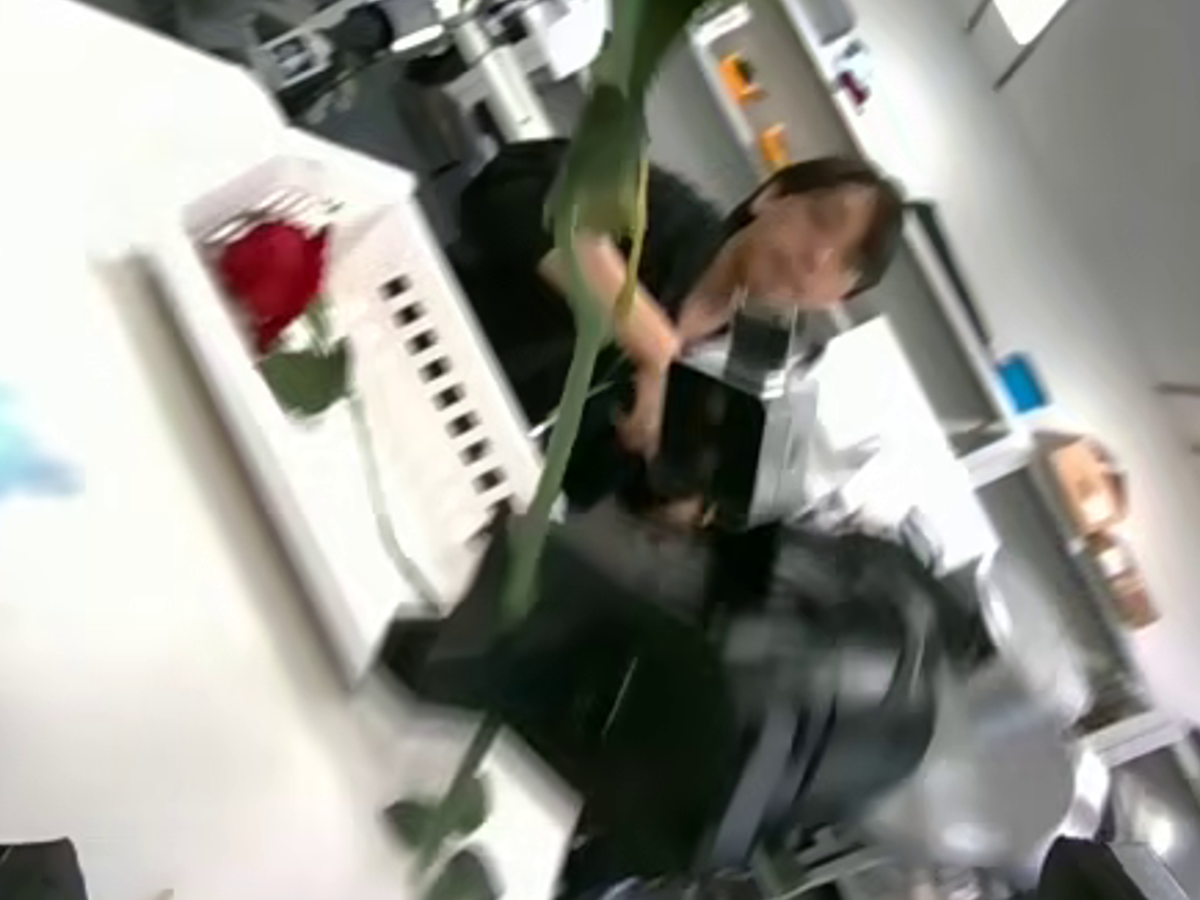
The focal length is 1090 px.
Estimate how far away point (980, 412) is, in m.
5.555
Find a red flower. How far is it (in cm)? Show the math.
Location: (268, 271)
Edges: (235, 302), (326, 250)
Size in the image = √((326 - 235)² + (302 - 250)²) = 105 px
Physical size ≈ 7.0 cm
Depth = focal length × physical size / size in the image = 1090 × 7.0 / 105 = 72.7 cm
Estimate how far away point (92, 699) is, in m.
0.452
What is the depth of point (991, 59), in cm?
557.5
